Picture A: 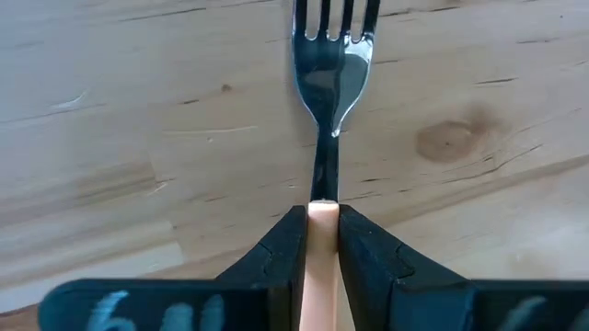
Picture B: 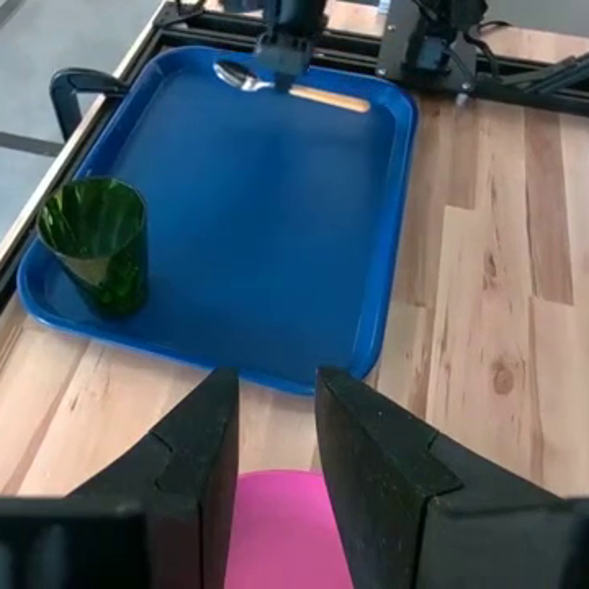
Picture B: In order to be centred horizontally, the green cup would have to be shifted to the right.
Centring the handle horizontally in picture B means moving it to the right.
